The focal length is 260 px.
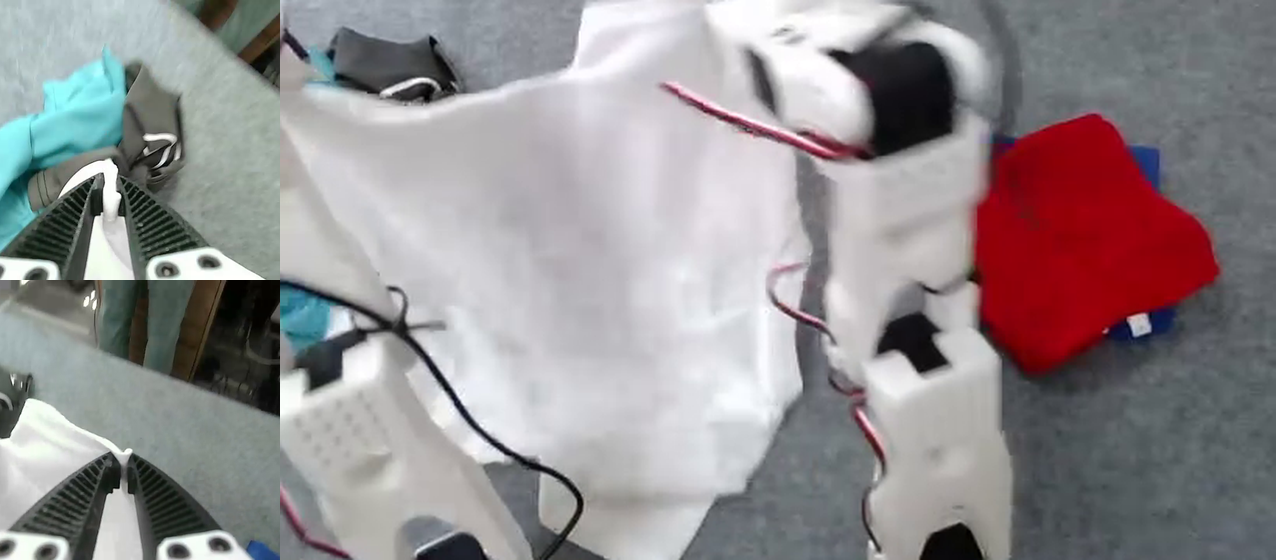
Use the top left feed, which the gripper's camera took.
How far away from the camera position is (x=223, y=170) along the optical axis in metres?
0.367

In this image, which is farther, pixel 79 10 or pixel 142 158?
pixel 79 10

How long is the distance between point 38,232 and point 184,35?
1.295ft

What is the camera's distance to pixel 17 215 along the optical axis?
266 mm

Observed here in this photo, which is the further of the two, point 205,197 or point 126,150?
point 205,197

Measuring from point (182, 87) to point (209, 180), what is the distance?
0.136 metres

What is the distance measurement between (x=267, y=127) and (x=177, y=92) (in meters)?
0.143

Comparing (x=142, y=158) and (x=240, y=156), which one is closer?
(x=142, y=158)

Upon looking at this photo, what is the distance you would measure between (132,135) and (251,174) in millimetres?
190

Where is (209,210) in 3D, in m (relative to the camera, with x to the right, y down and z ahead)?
(0.088, 0.090, 0.347)

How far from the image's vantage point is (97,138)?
0.284 meters

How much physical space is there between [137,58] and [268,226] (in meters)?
0.288

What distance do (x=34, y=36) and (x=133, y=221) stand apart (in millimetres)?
338

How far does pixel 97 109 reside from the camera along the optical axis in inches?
11.17

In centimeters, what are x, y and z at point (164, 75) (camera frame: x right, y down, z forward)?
(3.5, -9.3, 38.6)

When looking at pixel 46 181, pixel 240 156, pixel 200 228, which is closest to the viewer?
pixel 46 181

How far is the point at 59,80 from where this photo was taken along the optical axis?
34.5cm

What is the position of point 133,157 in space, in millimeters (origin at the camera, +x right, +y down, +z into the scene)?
(-7, 19, 287)

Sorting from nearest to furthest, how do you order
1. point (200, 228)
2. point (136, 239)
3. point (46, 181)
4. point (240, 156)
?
1. point (136, 239)
2. point (46, 181)
3. point (200, 228)
4. point (240, 156)

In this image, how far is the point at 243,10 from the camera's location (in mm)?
803

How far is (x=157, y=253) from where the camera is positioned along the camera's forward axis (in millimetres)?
82

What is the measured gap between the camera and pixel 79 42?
0.367m

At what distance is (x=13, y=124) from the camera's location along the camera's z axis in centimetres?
26.7
